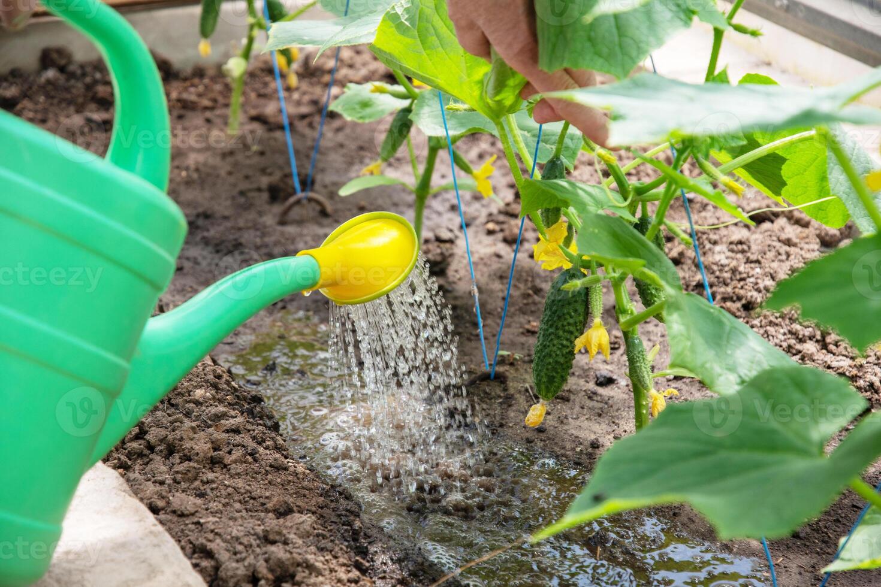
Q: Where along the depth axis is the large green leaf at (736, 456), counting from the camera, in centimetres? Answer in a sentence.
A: The large green leaf at (736, 456) appears at a camera distance of 65.0 cm.
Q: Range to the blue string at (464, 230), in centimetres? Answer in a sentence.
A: In camera coordinates, the blue string at (464, 230) has a depth of 104.4 cm.
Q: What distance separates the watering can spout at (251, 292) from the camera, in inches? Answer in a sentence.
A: In this image, the depth of the watering can spout at (251, 292) is roughly 31.2 in.
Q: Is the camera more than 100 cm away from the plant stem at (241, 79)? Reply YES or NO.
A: YES
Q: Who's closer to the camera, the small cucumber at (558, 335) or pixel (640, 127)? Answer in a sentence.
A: Of the small cucumber at (558, 335) and pixel (640, 127), the one in front from the camera's view is pixel (640, 127).
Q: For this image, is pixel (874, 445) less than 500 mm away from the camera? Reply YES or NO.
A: NO
